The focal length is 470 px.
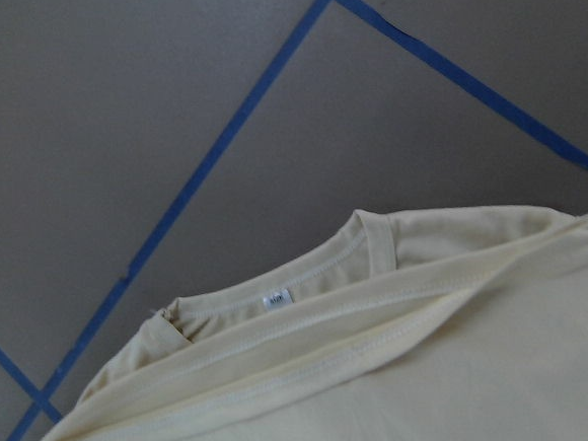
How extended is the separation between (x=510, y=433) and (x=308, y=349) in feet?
0.457

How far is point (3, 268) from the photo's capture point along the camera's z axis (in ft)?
1.318

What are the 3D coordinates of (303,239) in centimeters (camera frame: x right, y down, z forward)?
(0.7, 1.4, 33.3)

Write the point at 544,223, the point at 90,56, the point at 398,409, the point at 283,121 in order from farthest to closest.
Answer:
the point at 90,56, the point at 283,121, the point at 398,409, the point at 544,223

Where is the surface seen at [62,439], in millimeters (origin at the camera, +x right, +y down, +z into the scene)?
(-183, 173, 373)

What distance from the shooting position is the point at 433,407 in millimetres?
307

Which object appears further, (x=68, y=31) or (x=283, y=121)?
(x=68, y=31)

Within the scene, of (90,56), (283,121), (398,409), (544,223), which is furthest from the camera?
(90,56)

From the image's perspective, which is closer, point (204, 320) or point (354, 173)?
point (354, 173)

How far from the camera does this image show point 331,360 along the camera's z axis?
0.325m

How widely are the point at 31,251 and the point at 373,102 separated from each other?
0.301 metres

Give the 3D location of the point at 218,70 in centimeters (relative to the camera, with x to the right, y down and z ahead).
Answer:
(-5.7, -11.2, 35.3)

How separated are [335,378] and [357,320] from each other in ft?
0.142

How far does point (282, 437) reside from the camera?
1.078 feet

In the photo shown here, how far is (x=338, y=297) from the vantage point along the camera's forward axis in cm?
32.5

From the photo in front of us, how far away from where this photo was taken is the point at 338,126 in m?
0.327

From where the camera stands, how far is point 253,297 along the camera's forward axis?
0.342 metres

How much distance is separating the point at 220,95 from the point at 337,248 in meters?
0.144

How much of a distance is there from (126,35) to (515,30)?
0.287 metres

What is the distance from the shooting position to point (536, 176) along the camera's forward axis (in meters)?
0.292

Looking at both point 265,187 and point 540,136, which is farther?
point 265,187

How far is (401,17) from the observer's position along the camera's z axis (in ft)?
1.038

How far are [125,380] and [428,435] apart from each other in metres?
0.220
